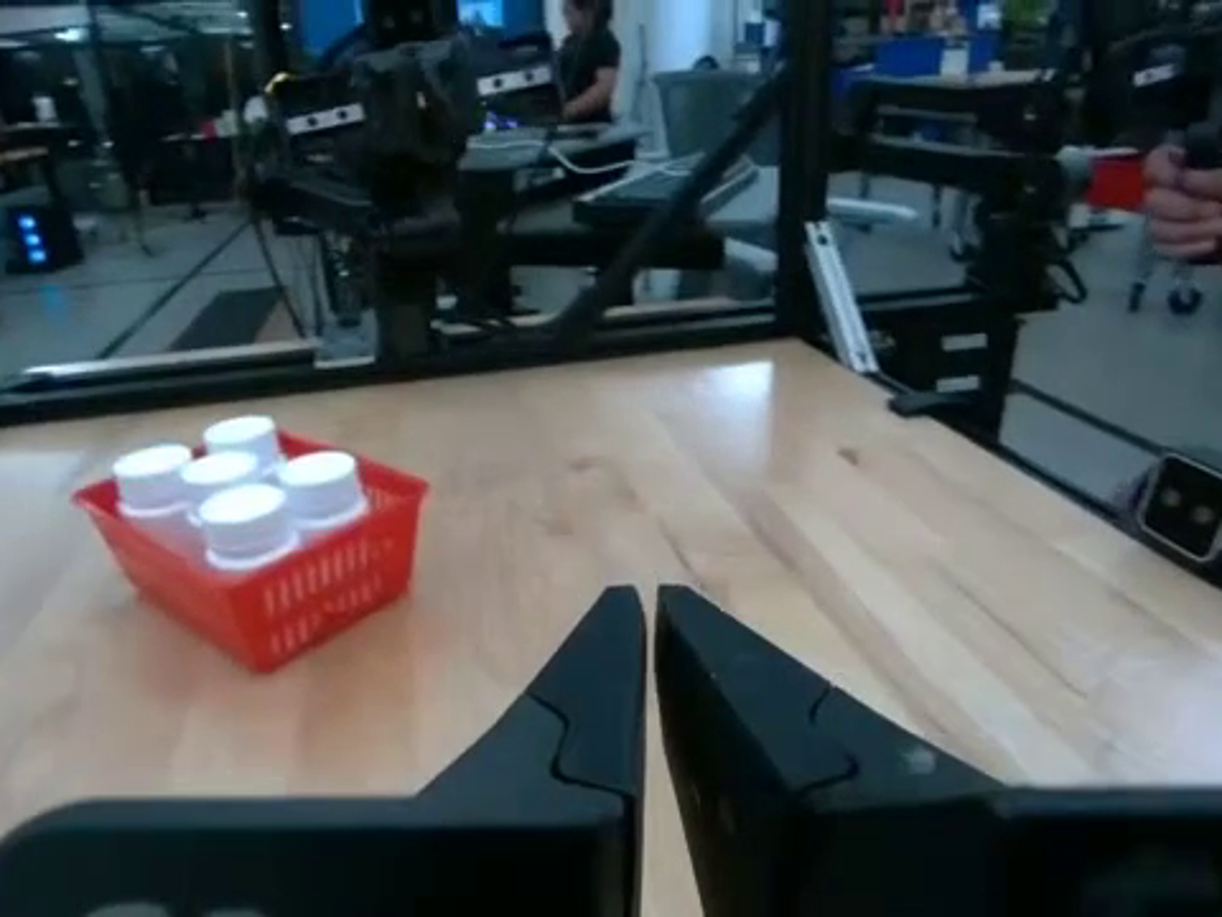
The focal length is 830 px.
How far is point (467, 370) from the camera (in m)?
0.74
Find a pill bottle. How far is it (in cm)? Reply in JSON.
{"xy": [248, 533], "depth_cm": 35.4}
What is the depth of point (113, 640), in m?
0.40
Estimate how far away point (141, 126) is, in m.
4.01
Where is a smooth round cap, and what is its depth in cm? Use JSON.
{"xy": [243, 434], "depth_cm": 42.9}
